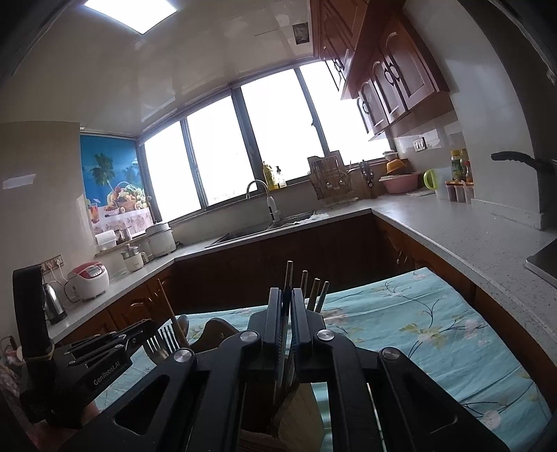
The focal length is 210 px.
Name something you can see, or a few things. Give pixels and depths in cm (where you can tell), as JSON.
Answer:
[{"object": "thin metal utensil", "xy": [288, 275]}, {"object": "wooden holder", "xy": [296, 414], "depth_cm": 12.2}, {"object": "cloth-covered desk", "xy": [418, 330], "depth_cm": 28.1}]

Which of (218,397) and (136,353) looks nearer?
(218,397)

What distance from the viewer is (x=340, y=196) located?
1.543m

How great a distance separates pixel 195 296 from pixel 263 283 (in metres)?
0.581

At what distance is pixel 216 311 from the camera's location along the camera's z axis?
5.016 feet

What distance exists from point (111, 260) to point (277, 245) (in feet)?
4.536

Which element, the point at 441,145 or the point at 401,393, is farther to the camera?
the point at 441,145

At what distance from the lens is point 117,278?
1.329 m

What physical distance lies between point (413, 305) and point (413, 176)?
4.403 ft

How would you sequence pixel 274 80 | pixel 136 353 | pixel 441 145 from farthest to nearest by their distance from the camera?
pixel 274 80 > pixel 441 145 > pixel 136 353

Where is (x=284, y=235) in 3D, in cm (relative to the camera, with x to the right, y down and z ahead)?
(0.7, -1.7, 128.9)

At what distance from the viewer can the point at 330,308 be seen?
431 millimetres

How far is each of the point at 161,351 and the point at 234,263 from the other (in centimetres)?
123.2

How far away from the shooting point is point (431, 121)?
967mm

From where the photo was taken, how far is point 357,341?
318 millimetres

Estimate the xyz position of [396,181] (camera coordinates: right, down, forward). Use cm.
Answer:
(82.1, -41.3, 136.0)

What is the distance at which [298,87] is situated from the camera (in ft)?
5.549

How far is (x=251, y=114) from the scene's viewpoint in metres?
1.822
